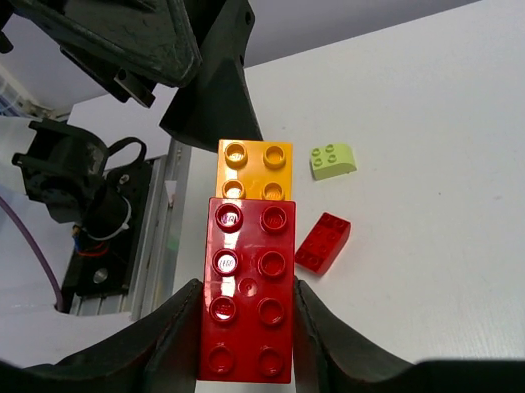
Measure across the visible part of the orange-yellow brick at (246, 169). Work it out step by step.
True size: about 3.1 cm
Endpoints: (218, 168), (291, 171)
Apparent size = sqrt((291 - 218)^2 + (171 - 168)^2) = 73 px
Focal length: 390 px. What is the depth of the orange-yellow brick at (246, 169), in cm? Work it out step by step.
Distance = focal length * true size / apparent size = 390 * 3.1 / 73 = 16.6 cm
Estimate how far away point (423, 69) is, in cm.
49.4
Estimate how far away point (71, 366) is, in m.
0.068
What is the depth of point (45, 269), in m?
0.445
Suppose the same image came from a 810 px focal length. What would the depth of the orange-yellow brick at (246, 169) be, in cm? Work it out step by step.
Distance = focal length * true size / apparent size = 810 * 3.1 / 73 = 34.4 cm
